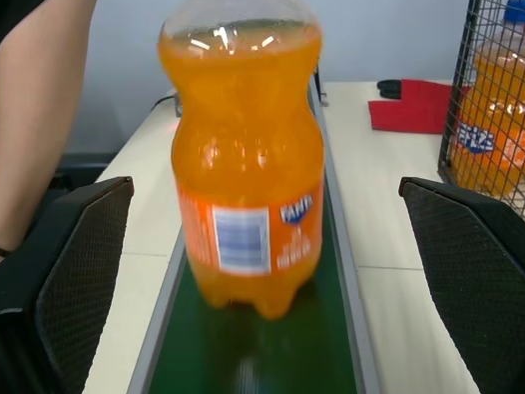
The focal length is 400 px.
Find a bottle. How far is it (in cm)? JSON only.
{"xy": [241, 45], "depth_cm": 13.2}
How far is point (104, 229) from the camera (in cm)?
8.2
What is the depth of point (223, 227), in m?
0.159
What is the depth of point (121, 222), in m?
0.094
